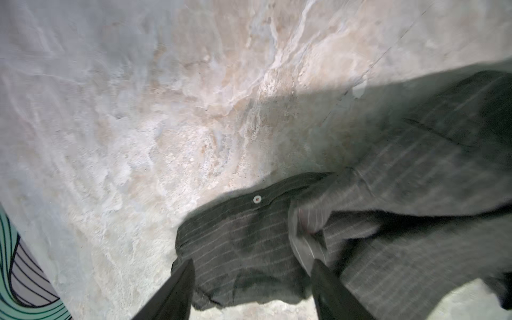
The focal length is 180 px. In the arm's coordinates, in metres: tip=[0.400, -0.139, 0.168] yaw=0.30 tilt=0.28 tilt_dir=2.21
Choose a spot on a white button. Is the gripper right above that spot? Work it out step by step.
White button: pixel (256, 199)
Going straight down, the gripper lands at: (261, 178)
Offset right in the image ≈ -0.005 m
Offset up in the image ≈ -0.022 m
Image right, in the arm's axes = (cos(yaw), sin(yaw)) = (cos(0.30), sin(0.30)) = (0.955, 0.296)
Image up, in the arm's axes = (-sin(yaw), cos(yaw)) = (-0.296, 0.955)
Move = offset right × image right + offset up × image up = -0.005 × (0.955, 0.296) + (-0.022) × (-0.296, 0.955) = (0.002, -0.022) m
New position = tip + move = (0.400, -0.139) + (0.002, -0.022) = (0.402, -0.161) m
Length of the move = √(0.002² + (-0.022)²) = 0.022 m
Lined up (within 0.02 m)? 0.022 ≥ 0.02, so no
